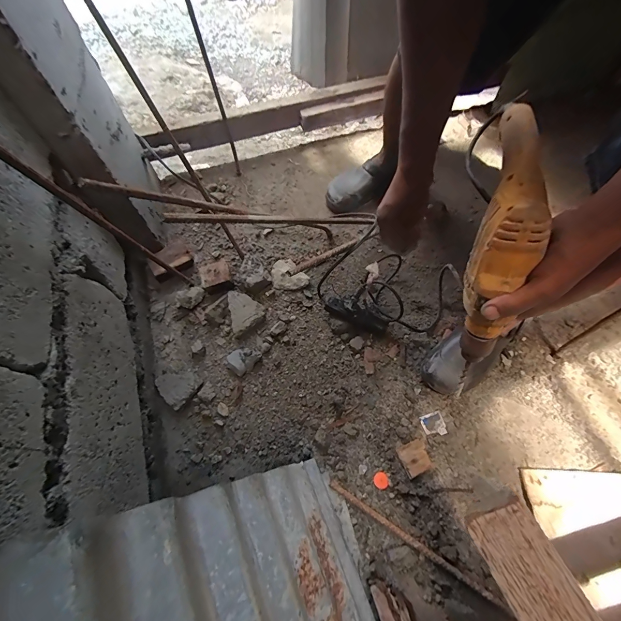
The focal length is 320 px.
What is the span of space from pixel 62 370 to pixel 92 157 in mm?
410

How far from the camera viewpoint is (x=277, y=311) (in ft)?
2.586

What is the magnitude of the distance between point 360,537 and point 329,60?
4.335 ft

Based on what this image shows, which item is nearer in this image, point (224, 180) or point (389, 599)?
point (389, 599)

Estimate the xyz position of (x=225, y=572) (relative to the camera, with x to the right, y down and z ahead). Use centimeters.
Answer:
(-6.8, 20.8, 25.8)

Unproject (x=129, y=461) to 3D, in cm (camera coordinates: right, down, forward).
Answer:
(-28.2, 23.5, 50.5)

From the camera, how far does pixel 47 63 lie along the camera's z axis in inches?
19.79

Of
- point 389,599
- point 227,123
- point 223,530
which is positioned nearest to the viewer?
point 223,530

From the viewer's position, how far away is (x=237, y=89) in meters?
2.236

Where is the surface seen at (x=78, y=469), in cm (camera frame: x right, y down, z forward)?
(-27.9, 19.0, 39.0)

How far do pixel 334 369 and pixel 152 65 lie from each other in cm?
245.8

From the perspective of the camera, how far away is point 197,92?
2.002m

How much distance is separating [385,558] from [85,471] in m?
0.493

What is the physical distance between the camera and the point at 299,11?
3.455 feet

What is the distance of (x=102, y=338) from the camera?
1.753 feet

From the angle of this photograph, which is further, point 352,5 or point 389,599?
point 352,5

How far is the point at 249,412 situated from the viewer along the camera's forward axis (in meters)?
0.683

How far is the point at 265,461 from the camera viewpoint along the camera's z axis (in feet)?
2.099

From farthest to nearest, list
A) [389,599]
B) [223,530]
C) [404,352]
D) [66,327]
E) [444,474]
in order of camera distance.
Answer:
[404,352] > [444,474] > [389,599] > [66,327] > [223,530]

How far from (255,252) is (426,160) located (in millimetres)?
533

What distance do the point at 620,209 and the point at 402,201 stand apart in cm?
22.9

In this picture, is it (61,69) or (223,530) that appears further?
(61,69)

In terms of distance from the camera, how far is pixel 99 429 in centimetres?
45.5
